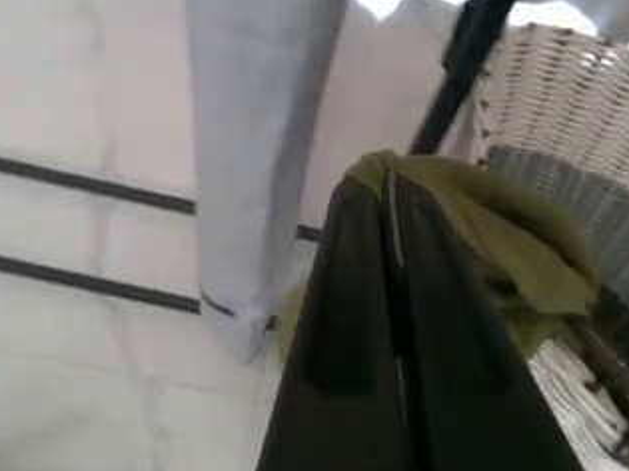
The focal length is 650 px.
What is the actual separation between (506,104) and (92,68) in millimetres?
663

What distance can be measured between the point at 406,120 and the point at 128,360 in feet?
1.86

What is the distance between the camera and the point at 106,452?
0.74m

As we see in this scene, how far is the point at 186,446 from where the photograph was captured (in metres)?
0.76

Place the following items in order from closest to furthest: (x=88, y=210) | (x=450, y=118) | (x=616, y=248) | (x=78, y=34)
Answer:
1. (x=450, y=118)
2. (x=616, y=248)
3. (x=88, y=210)
4. (x=78, y=34)

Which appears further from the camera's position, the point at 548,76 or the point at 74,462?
the point at 74,462

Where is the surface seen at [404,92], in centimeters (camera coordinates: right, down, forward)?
(15.0, -24.1, 108.1)

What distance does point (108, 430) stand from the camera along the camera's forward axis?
0.76m

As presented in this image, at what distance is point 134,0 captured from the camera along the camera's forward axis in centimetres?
108.9

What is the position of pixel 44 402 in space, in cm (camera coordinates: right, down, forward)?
(-31.3, 19.3, 76.1)

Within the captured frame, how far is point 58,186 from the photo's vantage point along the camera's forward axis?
2.946 feet

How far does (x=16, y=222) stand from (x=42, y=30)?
35.4 cm

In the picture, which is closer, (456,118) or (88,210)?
(456,118)

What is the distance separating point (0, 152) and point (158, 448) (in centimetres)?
47.4

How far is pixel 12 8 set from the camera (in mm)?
1043

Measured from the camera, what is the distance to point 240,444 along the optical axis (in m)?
0.77

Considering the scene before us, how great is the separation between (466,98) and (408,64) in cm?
59.5

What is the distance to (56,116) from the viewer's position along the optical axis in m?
0.95

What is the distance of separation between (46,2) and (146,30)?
171mm

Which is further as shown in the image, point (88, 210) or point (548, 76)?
point (88, 210)

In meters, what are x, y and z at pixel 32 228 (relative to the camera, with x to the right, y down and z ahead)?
(-0.374, -0.010, 0.862)

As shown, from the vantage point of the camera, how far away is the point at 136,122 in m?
0.97

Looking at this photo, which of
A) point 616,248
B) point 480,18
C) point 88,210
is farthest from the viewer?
point 88,210
